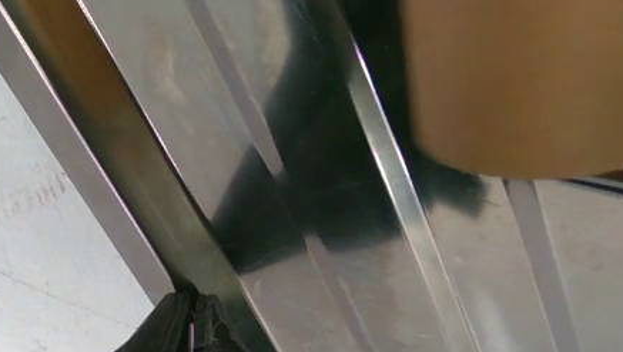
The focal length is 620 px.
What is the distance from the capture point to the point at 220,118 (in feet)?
0.418

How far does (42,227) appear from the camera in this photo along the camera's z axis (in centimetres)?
15.8

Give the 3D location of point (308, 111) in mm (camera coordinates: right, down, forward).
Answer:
(-1, -12, 123)

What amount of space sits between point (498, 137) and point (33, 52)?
9.3 centimetres

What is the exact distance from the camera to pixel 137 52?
12.3cm

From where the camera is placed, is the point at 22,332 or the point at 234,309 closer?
the point at 234,309

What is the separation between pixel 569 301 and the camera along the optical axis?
133mm

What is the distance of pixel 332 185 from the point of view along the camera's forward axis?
0.130 m

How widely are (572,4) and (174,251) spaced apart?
0.335 ft

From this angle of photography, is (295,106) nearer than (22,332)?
Yes

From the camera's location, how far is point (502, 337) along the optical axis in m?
0.142

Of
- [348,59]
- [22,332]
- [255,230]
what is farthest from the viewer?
[22,332]

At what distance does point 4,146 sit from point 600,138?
0.424 feet

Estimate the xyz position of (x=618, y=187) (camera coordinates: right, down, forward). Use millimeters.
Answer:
(53, 2, 118)

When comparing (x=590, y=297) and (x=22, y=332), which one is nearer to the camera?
(x=590, y=297)

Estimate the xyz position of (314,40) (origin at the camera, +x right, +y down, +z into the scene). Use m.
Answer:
(0.000, -0.024, 0.115)

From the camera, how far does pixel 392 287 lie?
141 mm

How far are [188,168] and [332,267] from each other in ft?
0.129

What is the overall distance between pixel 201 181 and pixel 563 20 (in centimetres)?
8.5

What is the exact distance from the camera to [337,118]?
4.81 inches

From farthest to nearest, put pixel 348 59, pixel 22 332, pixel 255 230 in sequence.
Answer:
pixel 22 332
pixel 255 230
pixel 348 59

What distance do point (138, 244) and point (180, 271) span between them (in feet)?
0.040

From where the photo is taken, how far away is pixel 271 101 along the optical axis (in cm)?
12.3
